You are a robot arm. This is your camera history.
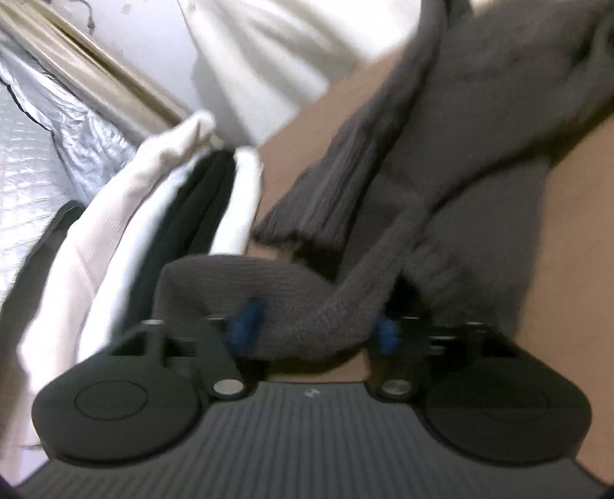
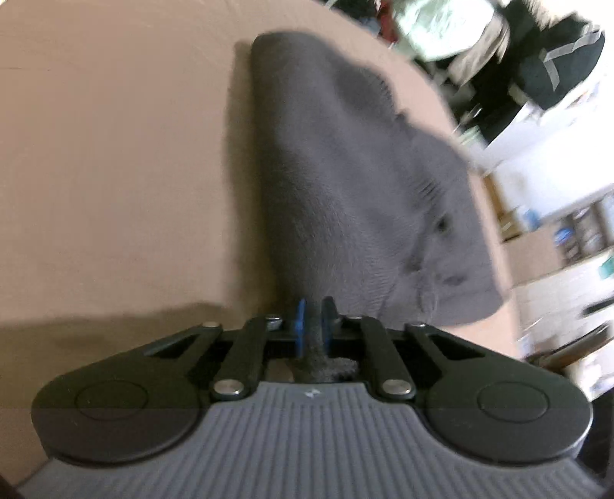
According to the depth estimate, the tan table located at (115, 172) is 152 mm from the camera.
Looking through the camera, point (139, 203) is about 158 mm away.
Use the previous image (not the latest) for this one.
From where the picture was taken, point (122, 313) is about 187 mm away.
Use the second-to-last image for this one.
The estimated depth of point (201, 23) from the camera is 570 mm.
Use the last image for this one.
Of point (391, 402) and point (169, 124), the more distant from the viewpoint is point (169, 124).
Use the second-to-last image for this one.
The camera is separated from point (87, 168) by 699 mm.
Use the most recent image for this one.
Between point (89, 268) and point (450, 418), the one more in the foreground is point (450, 418).
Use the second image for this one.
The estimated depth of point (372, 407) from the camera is 58 mm.
